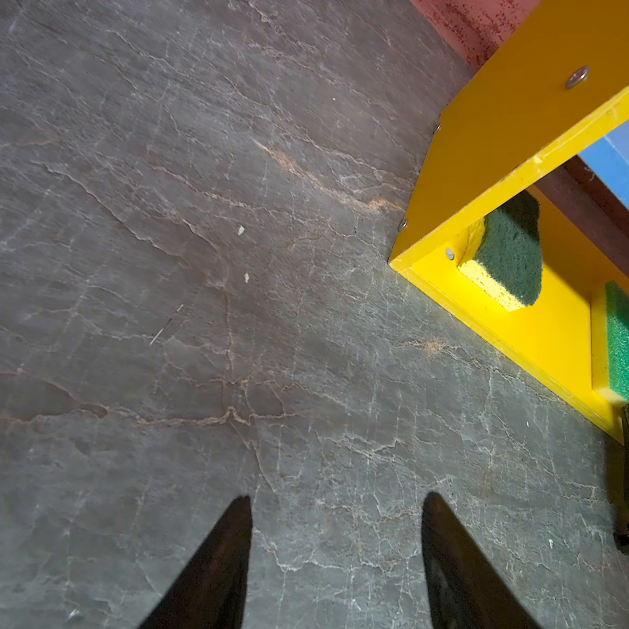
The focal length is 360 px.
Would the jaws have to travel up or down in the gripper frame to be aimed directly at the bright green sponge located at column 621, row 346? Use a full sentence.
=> In gripper coordinates, pointing straight at the bright green sponge located at column 621, row 346 requires the gripper to move down.
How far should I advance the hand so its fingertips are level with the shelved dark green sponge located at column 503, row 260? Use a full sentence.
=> To be level with the shelved dark green sponge located at column 503, row 260, the gripper must still advance 20.6 cm.
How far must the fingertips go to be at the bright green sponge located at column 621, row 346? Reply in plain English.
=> Distance from the fingertips to the bright green sponge located at column 621, row 346: 36.7 cm.
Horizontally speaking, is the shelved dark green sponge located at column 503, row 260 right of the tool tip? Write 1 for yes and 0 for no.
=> 1
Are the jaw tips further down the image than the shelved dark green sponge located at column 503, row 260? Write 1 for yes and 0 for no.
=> 1.
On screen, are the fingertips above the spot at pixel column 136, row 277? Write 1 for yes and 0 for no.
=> 0.
